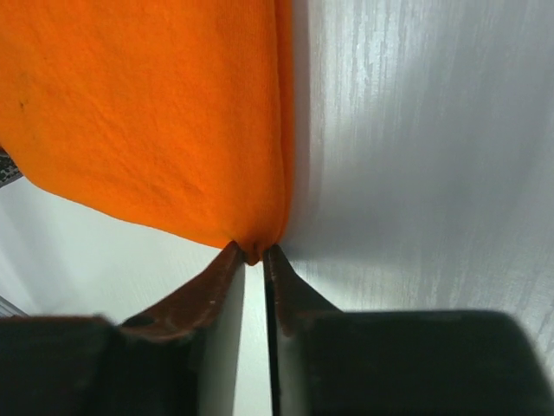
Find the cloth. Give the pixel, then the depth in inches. (124, 113), 5.4 inches
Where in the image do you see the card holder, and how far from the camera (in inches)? Not found
